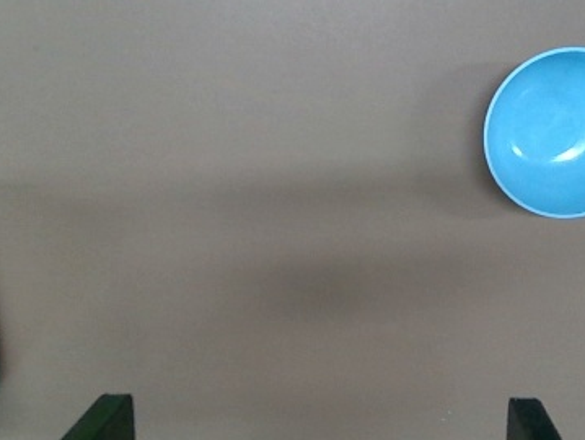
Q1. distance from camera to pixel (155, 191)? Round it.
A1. approximately 56 cm

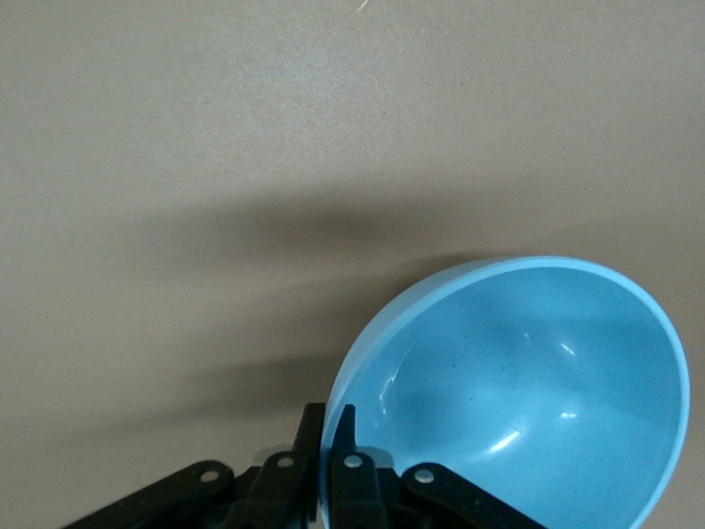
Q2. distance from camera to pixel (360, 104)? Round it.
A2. approximately 18 cm

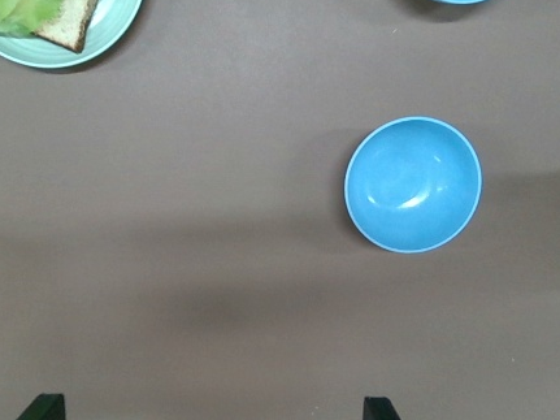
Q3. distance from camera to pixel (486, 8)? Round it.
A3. approximately 52 cm

